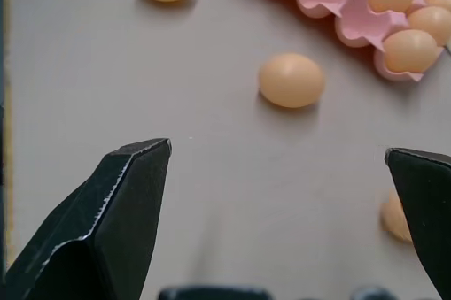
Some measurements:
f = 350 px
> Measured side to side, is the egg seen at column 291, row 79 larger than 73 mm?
no
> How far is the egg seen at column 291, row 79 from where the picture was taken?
232 mm
